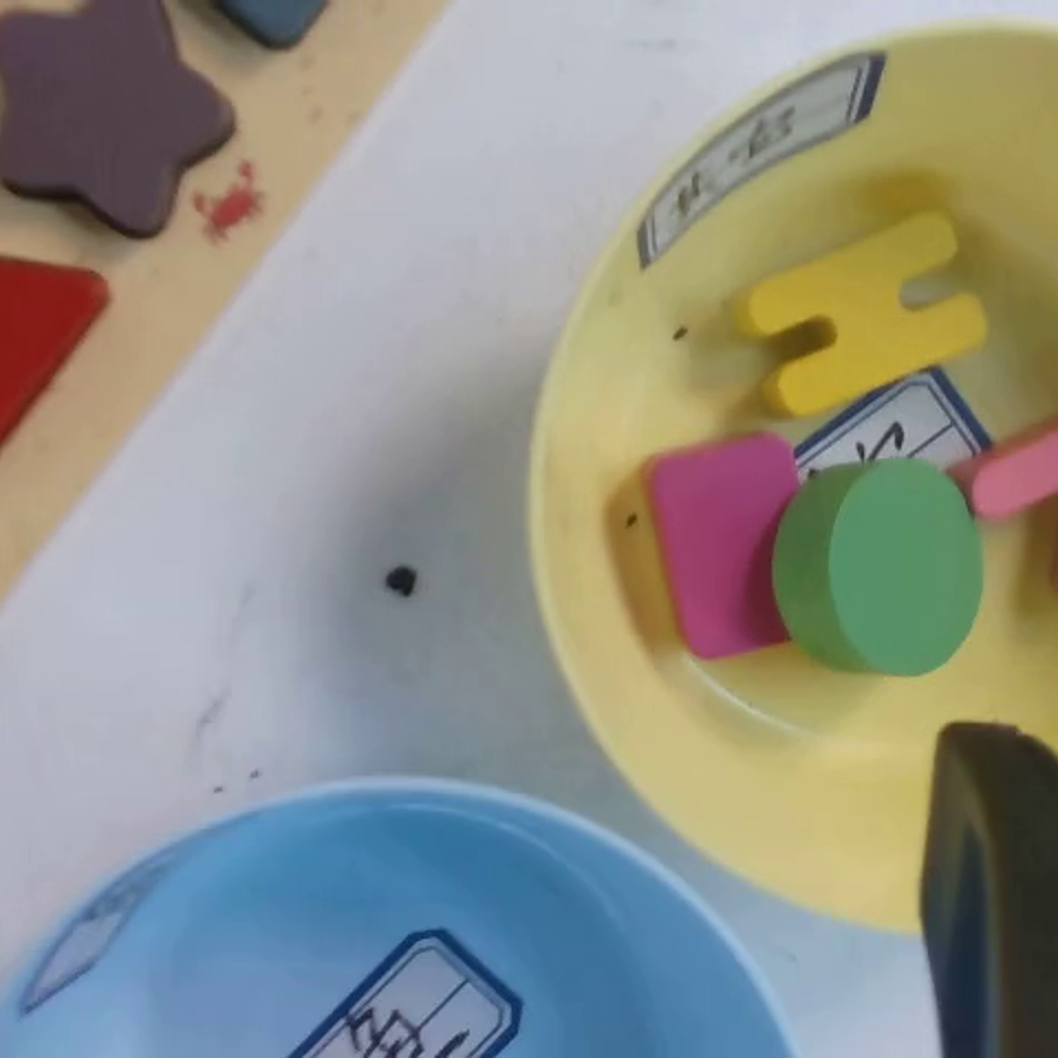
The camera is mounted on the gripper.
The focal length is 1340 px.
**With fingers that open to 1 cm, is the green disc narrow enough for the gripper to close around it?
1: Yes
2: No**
2

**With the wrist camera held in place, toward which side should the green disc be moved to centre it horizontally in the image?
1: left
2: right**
1

